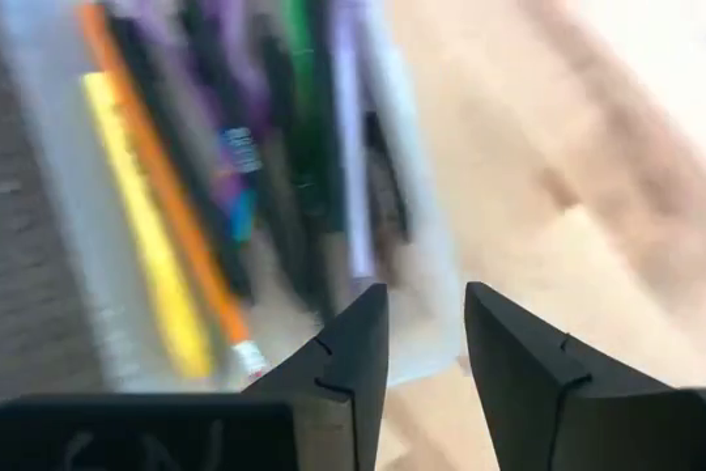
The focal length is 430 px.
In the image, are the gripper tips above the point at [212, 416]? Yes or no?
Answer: yes
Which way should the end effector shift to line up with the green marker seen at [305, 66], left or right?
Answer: left
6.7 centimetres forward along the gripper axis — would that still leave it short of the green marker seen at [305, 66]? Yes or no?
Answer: yes
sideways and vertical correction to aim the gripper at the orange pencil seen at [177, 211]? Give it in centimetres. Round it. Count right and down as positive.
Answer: (-11, 0)
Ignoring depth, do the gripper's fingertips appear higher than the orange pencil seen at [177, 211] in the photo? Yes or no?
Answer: no
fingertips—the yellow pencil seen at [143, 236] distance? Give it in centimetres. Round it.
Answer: 14
